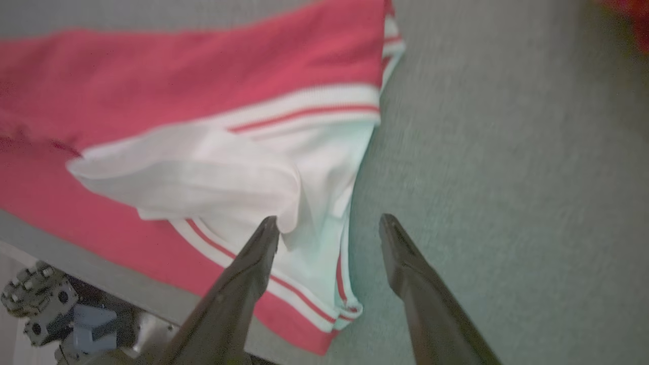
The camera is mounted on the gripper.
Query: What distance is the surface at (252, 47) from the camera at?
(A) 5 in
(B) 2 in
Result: A
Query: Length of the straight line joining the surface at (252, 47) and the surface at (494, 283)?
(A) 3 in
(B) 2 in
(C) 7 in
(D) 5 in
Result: C
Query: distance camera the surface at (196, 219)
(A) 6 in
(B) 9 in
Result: A
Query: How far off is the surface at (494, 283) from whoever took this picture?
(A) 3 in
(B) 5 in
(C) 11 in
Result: B
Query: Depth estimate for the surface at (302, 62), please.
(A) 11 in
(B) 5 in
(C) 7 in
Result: B
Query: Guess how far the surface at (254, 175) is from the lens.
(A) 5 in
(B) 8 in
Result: A
